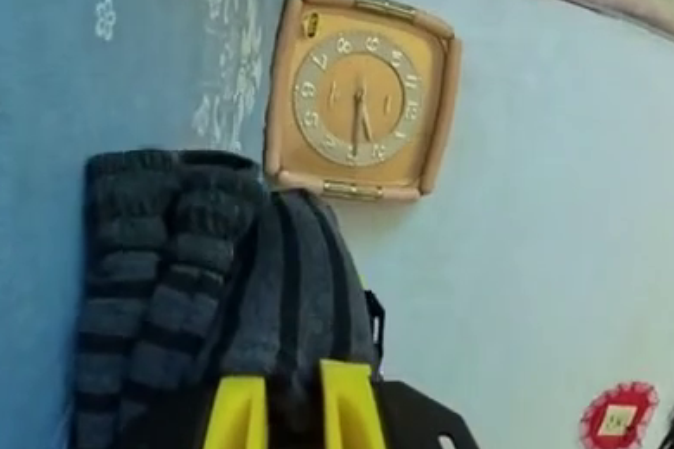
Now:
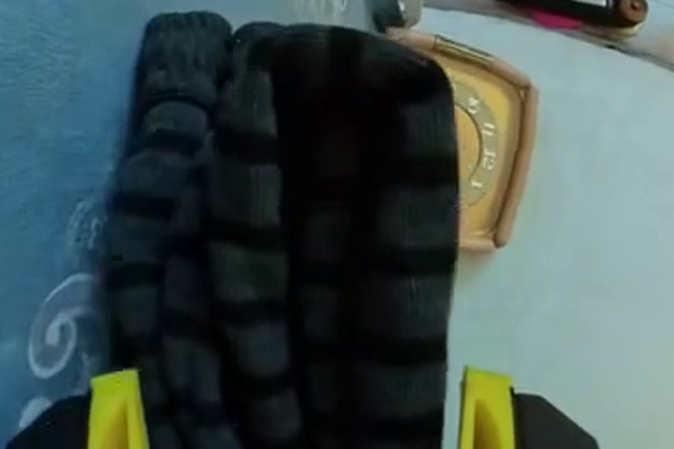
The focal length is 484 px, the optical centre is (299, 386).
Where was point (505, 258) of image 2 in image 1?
[430, 204]
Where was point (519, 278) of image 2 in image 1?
[444, 223]
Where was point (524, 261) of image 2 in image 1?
[449, 206]
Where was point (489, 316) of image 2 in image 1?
[418, 259]
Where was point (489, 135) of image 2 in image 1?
[412, 86]
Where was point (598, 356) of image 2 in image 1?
[524, 289]
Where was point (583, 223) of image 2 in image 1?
[506, 166]
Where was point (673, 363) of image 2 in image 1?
[596, 292]
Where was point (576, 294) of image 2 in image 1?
[500, 233]
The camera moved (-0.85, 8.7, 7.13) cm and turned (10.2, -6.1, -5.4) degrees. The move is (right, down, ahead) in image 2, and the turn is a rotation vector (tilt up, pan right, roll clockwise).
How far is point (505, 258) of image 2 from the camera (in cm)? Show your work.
Same point in image 1: (430, 204)
Lens distortion: too large to triangulate
Depth: about 100.8 cm
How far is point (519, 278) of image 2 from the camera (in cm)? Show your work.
Same point in image 1: (444, 223)
Lens distortion: too large to triangulate
Depth: about 101.5 cm
